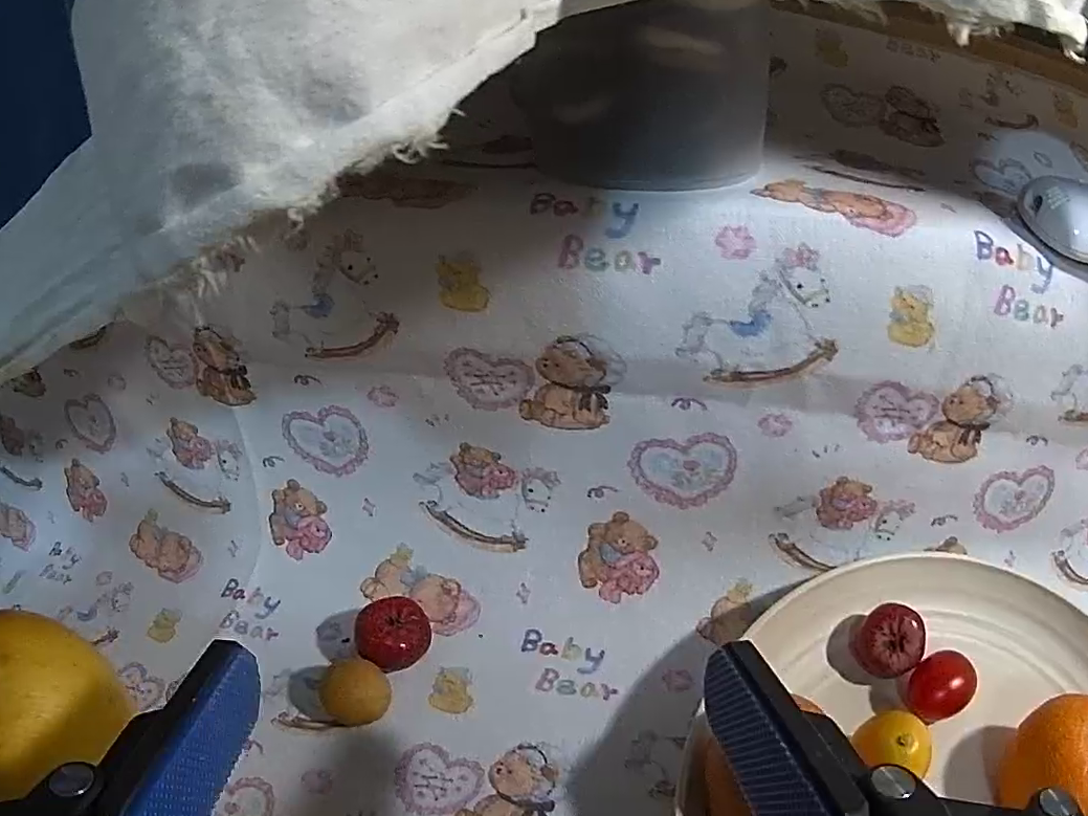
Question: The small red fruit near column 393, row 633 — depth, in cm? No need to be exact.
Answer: 21 cm from the camera.

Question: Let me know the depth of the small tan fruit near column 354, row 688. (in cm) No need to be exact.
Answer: Estimated at 20 cm.

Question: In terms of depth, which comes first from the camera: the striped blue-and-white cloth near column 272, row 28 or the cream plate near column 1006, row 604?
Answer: It looks like the striped blue-and-white cloth is nearer.

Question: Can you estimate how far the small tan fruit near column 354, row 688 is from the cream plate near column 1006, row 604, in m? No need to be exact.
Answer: About 0.24 m.

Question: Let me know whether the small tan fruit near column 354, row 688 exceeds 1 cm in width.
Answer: Yes.

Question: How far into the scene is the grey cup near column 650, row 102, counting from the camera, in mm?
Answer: 151 mm or so.

